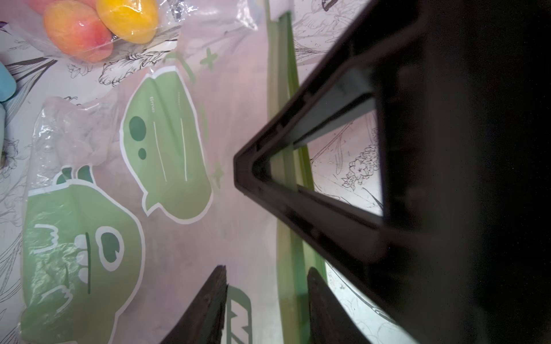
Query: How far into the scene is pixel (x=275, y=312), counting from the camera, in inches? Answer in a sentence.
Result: Looking through the camera, pixel (x=275, y=312) is about 7.7in away.
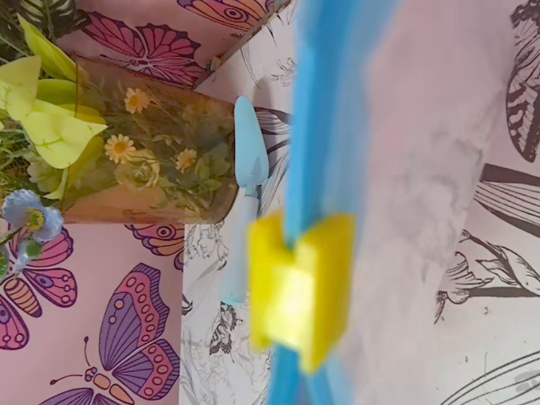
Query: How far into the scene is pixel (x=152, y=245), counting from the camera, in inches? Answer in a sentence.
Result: Looking through the camera, pixel (x=152, y=245) is about 28.8in away.
